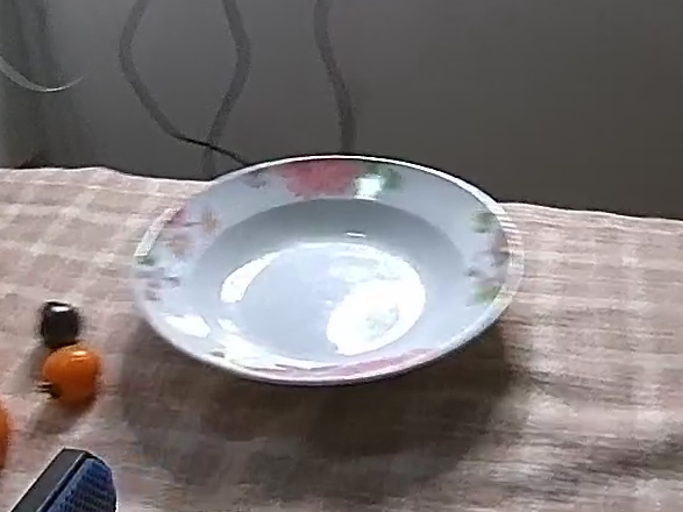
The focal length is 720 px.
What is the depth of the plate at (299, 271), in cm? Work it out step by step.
True size ≈ 17.7 cm
Edge pixels: (134, 271), (519, 271)
Size in the image = 519 - 134 = 385 px
Distance = focal length · true size / size in the image = 720 · 17.7 / 385 = 33.1 cm
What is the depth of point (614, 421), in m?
0.28
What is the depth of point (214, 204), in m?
0.37
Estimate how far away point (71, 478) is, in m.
0.09
